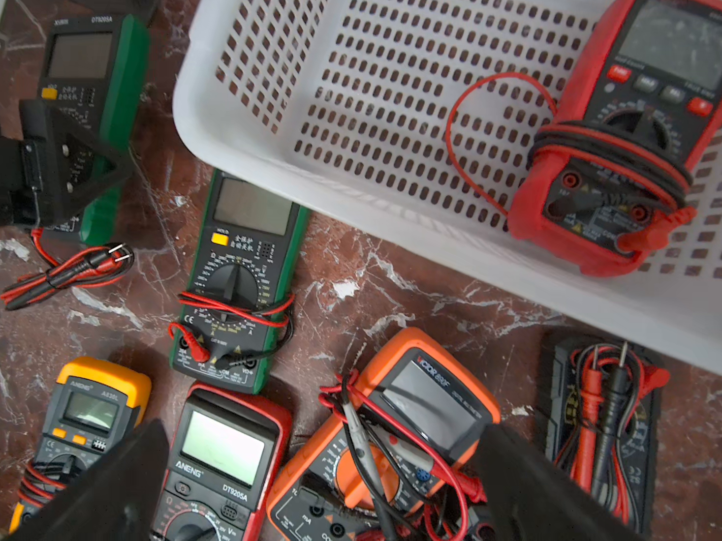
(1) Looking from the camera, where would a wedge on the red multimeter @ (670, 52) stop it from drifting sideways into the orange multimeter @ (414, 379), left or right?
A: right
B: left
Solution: B
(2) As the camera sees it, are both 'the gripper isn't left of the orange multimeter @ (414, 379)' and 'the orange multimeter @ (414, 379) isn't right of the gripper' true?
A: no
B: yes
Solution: A
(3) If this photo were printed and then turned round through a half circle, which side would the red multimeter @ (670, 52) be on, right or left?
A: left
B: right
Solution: A
